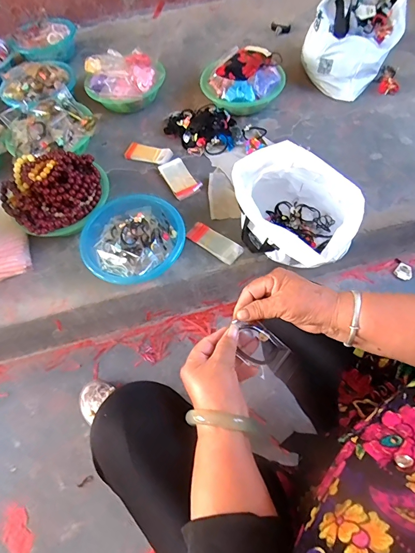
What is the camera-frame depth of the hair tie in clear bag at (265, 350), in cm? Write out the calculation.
Edges: (232, 322), (282, 365)
Real size parallel to the image plane: about 8.0 cm
Size in the image = sqrt((282 - 232)^2 + (365 - 322)^2) = 66 px
Focal length: about 340 px
Distance = focal length * real size / size in the image = 340 * 8.0 / 66 = 41.2 cm
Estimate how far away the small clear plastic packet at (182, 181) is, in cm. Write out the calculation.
Edges: (169, 161), (192, 195)
Real size parallel to the image plane: about 10.7 cm
Size in the image = sqrt((192 - 169)^2 + (195 - 161)^2) = 41 px
Distance = focal length * real size / size in the image = 340 * 10.7 / 41 = 88.7 cm
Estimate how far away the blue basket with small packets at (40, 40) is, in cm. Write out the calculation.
Edges: (11, 40), (75, 40)
Real size parallel to the image plane: about 23.0 cm
Size in the image = 75 - 11 = 64 px
Distance = focal length * real size / size in the image = 340 * 23.0 / 64 = 122.2 cm
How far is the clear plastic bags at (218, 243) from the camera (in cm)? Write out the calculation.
Edges: (191, 228), (238, 258)
Real size parallel to the image plane: about 13.0 cm
Size in the image = sqrt((238 - 191)^2 + (258 - 228)^2) = 56 px
Distance = focal length * real size / size in the image = 340 * 13.0 / 56 = 78.9 cm
